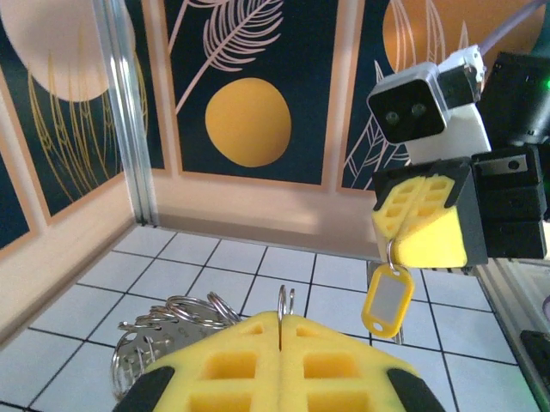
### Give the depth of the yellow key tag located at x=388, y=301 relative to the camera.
18.7 cm

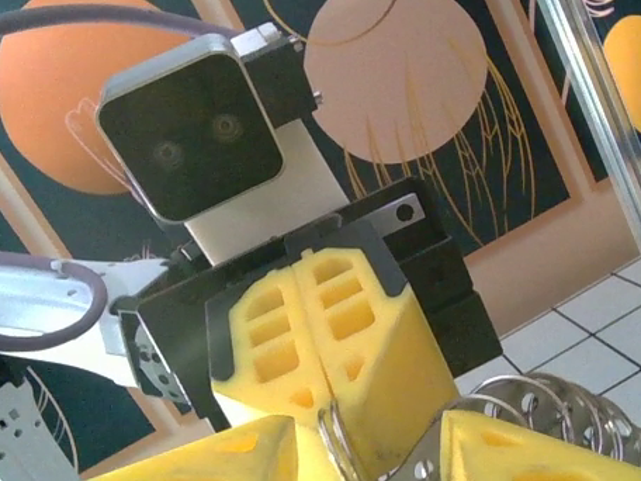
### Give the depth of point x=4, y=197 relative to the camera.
74.0 cm

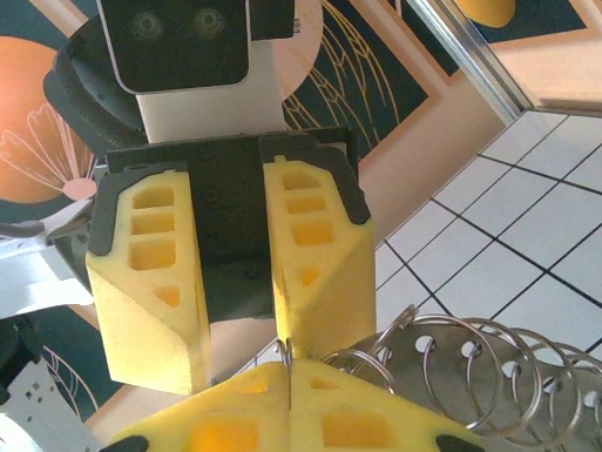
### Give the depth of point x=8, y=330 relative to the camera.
40.5 cm

